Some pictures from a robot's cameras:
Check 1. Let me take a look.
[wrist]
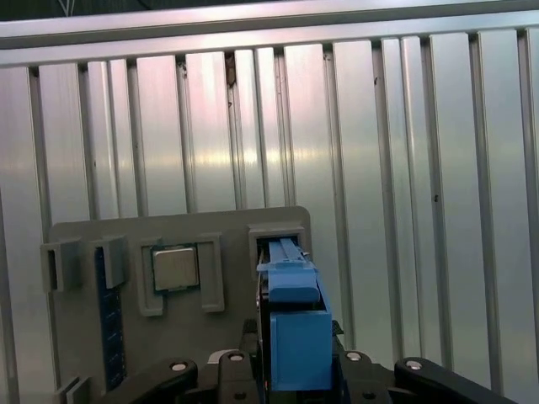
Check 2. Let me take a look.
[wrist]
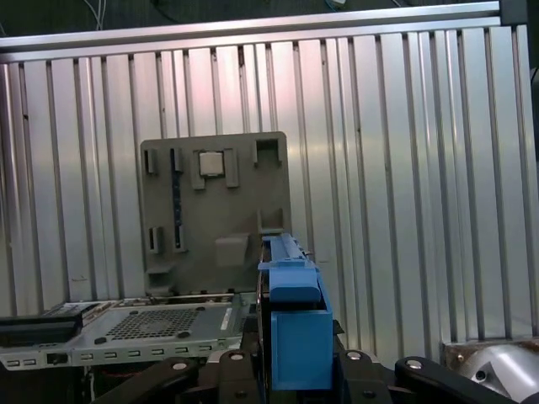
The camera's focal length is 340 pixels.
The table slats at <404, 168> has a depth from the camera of 48.2 cm.
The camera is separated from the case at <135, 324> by 36.6 cm.
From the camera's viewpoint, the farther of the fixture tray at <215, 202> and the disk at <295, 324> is the fixture tray.
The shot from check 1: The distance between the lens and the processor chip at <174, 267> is 25.3 cm.
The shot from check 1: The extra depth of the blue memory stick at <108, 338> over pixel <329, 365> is 13.2 cm.
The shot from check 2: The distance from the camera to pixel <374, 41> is 48.1 cm.
